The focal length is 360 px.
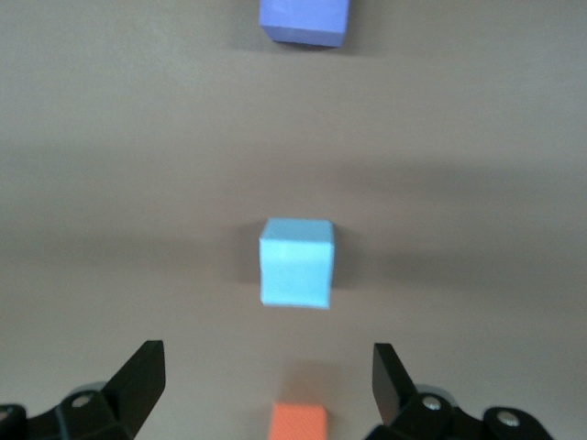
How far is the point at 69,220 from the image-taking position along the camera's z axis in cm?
36.7

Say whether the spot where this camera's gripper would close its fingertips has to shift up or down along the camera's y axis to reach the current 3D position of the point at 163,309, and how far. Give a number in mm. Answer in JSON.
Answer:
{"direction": "down", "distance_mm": 38}

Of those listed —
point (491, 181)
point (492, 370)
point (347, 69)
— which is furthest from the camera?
point (492, 370)

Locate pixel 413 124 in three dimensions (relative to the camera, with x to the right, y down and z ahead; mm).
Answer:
(106, -88, 319)

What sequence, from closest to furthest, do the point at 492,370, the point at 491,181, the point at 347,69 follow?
the point at 347,69
the point at 491,181
the point at 492,370

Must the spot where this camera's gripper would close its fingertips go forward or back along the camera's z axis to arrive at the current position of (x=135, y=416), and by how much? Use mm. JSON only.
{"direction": "back", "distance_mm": 42}

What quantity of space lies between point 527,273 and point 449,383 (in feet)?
0.500

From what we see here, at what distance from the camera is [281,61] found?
1.015 ft

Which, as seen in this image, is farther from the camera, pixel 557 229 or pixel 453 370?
pixel 453 370

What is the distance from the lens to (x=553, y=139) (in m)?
0.316

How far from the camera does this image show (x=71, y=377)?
0.430m

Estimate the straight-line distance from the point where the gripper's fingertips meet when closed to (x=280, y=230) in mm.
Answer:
167

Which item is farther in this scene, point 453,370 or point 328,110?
point 453,370

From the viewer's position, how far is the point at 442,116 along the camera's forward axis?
316mm

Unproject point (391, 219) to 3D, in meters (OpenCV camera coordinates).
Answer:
(0.093, -0.002, 0.348)

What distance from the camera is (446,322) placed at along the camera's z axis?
1.243 ft

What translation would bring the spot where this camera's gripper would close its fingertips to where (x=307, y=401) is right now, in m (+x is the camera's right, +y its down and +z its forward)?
(0.025, 0.156, 0.258)

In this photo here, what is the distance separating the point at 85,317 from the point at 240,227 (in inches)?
8.52

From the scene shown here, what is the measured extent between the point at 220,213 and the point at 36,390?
13.46 inches

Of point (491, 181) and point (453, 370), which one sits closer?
point (491, 181)

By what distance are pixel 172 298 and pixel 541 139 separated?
1.301 feet

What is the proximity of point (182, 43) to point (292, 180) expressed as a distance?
0.506 feet

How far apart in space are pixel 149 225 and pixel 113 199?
4.4 centimetres

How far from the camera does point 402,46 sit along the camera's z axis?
0.985ft

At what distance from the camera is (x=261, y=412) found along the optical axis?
1.416 ft

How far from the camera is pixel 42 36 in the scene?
314 mm

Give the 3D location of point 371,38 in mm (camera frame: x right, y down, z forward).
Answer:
(65, -155, 300)
